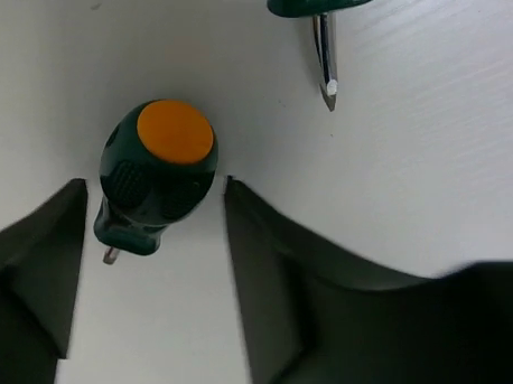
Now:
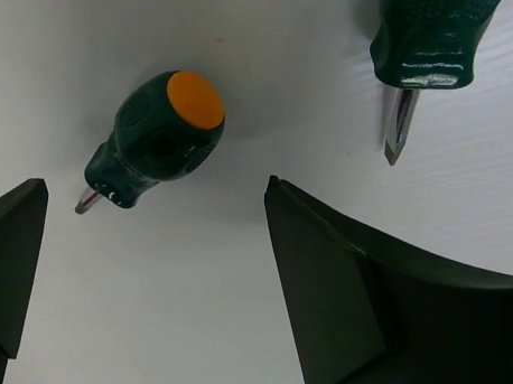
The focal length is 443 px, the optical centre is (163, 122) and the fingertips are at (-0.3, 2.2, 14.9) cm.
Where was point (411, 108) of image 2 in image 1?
[330, 37]
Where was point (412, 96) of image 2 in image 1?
[327, 24]
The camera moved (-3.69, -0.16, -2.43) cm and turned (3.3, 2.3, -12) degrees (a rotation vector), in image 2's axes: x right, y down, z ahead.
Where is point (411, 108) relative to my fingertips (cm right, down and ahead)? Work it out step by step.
In image 1: (330, 37)
Lens distortion: small
Corrected for the turn = (330, 37) rotated by (-3.3, -2.3, 12) degrees = (320, 98)
Shift in x = 320 - 411 = -91 px
Pixels from centre = 320 - 163 = 157 px
Depth = (focal length · move right - pixels from centre · move ahead) / shift = (443 · (-3.69) - 157 · (-2.43)) / (-91) = (-1634.67 - (-381.51)) / (-91) = -1253.16 / (-91) = 13.8 cm
Right of the camera = (x - centre x) · depth / focal length = (411 - 163) · 13.8 / 443 = 7.7 cm
Down from the camera = (y - centre y) · depth / focal length = (108 - 122) · 13.8 / 443 = -0.4 cm
Offset = (right, down, depth) - fingertips = (7.7, -0.4, 13.8) - (-0.3, 2.2, 14.9) = (8.0, -2.6, -1.1) cm
Between the fingers? no
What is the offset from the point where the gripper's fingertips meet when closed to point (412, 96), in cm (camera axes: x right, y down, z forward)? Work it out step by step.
In image 1: (327, 24)
Lens distortion: small
Corrected for the turn = (327, 24) rotated by (-3.3, -2.3, 12) degrees = (320, 85)
Shift in x = 320 - 412 = -92 px
Pixels from centre = 320 - 163 = 157 px
Depth = (focal length · move right - pixels from centre · move ahead) / shift = (443 · (-3.69) - 157 · (-2.43)) / (-92) = (-1634.67 - (-381.51)) / (-92) = -1253.16 / (-92) = 13.6 cm
Right of the camera = (x - centre x) · depth / focal length = (412 - 163) · 13.6 / 443 = 7.6 cm
Down from the camera = (y - centre y) · depth / focal length = (96 - 122) · 13.6 / 443 = -0.8 cm
Offset = (right, down, depth) - fingertips = (7.6, -0.8, 13.6) - (-0.3, 2.2, 14.9) = (7.9, -3.0, -1.3) cm
Between the fingers? no
